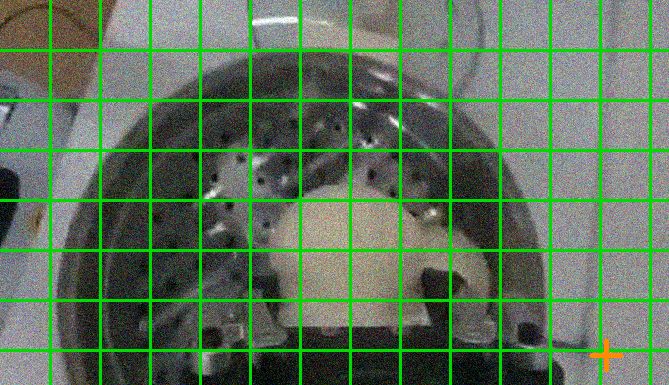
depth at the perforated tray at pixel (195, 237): 350 mm
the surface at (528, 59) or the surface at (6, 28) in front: The surface at (528, 59)
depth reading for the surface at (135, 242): 340 mm
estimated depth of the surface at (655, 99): 524 mm
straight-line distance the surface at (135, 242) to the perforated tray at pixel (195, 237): 41 mm
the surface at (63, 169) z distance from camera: 492 mm
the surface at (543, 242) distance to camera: 553 mm
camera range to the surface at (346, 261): 186 mm
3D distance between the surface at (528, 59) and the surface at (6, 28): 1292 mm
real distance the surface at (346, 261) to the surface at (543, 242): 437 mm
